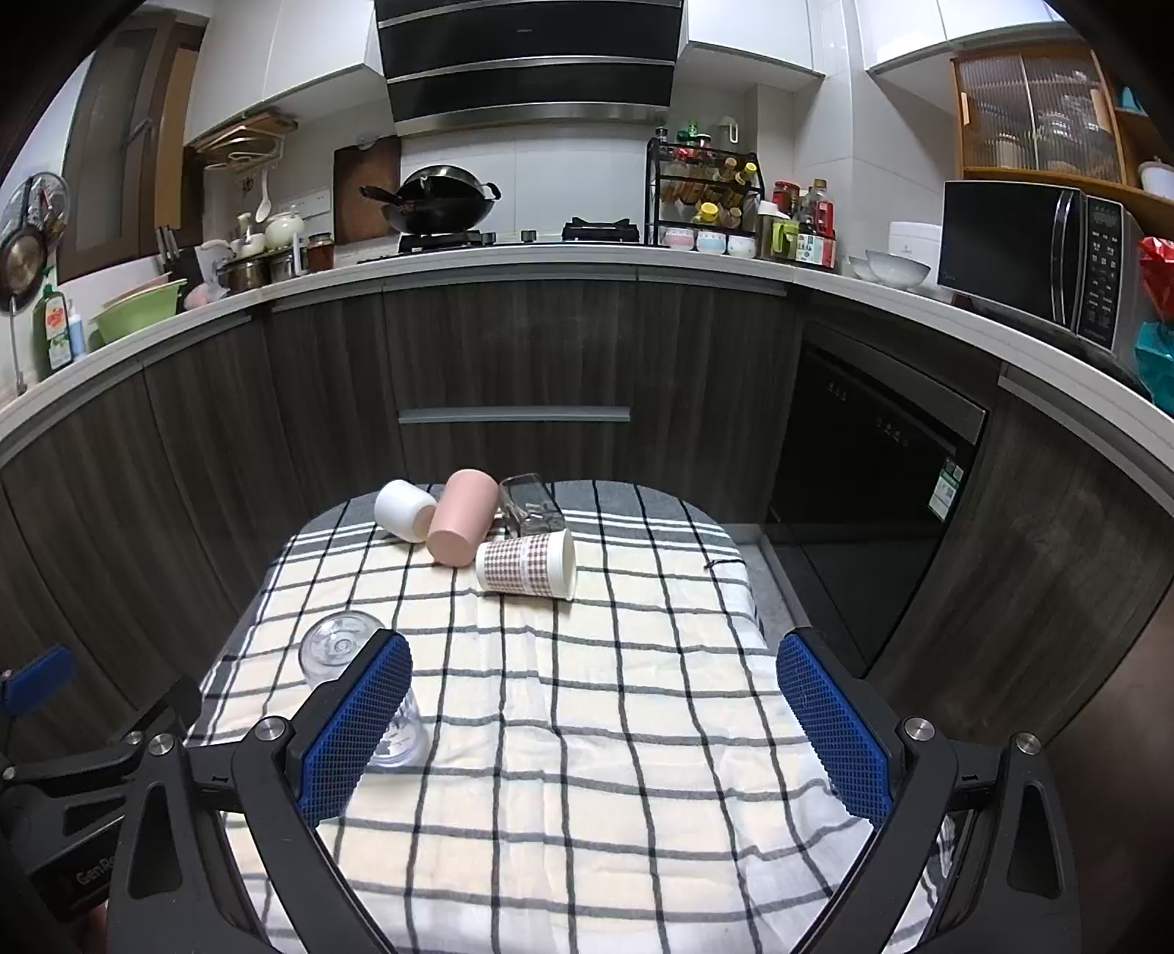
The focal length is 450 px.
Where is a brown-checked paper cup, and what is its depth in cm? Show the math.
Location: (536, 564)
Opposite edges: (526, 536), (526, 594)
Size in pixels = 594 − 536 = 58 px
True size ≈ 5.8 cm
Distance from the camera = focal length × true size ÷ size in pixels = 450 × 5.8 ÷ 58 = 45.0 cm
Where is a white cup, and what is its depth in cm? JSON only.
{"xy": [405, 508], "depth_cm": 50.9}
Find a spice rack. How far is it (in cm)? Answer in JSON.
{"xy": [698, 160], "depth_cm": 104.1}
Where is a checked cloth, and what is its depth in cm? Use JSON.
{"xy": [617, 780], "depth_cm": 29.6}
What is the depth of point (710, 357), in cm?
101.6
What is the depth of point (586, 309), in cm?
95.5
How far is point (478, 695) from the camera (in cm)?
36.1
